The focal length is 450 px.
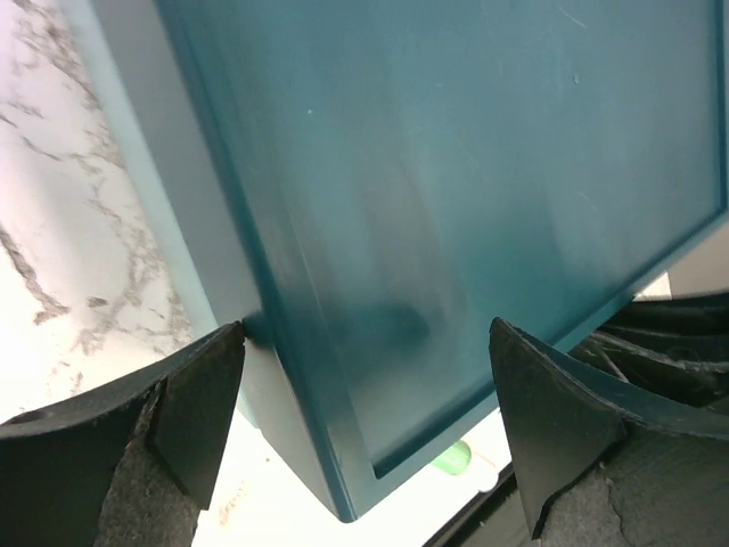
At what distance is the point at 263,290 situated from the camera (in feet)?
0.399

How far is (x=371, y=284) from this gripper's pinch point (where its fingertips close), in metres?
0.017

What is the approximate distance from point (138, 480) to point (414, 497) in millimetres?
348

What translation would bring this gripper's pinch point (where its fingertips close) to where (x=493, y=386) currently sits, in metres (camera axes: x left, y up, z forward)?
(-0.051, -0.026, 0.029)

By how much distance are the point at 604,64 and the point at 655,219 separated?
0.302 ft

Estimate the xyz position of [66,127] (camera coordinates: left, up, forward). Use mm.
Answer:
(154, 75, 224)

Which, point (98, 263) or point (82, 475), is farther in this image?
point (98, 263)

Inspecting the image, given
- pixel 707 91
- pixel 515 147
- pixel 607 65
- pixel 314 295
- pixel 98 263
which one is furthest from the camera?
pixel 707 91

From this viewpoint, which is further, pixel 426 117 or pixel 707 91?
pixel 707 91

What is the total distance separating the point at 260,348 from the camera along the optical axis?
138 mm

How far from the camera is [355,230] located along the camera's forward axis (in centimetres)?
13.8

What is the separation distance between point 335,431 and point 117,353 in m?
0.170

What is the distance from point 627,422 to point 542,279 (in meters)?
0.130

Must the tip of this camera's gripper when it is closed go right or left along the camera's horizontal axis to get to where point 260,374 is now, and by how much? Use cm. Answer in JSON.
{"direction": "left", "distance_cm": 3.6}

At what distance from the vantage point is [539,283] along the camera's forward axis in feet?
0.628

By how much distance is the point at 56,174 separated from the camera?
22.3 cm

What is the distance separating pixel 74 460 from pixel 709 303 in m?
0.255

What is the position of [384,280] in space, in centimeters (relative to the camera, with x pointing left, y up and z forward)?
(-0.4, -0.2, 14.6)

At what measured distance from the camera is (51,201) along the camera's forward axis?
22.3cm

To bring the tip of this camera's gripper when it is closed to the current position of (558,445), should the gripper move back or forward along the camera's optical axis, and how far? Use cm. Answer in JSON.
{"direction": "back", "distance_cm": 5.5}

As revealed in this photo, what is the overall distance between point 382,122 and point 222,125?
52mm

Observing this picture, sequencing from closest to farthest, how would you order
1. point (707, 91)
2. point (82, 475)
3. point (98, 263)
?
point (82, 475), point (98, 263), point (707, 91)

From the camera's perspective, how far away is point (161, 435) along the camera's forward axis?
89 mm

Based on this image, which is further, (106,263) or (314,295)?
(106,263)

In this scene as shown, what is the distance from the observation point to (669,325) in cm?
22.3

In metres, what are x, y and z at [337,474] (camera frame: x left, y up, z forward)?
(0.010, -0.061, 0.136)

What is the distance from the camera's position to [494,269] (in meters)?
0.176
